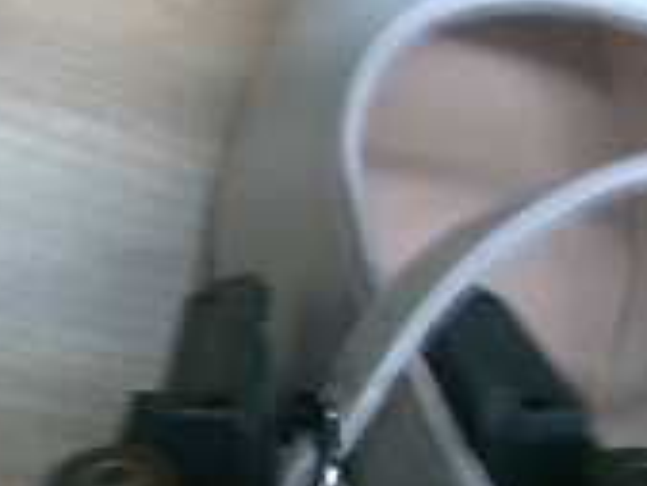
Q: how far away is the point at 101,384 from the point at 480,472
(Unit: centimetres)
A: 6.8
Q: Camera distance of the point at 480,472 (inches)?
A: 3.0
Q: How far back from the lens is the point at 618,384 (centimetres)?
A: 15.4
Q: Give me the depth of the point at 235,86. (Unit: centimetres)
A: 15.1
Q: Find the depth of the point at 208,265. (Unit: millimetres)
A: 138
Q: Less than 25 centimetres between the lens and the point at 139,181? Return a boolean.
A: true
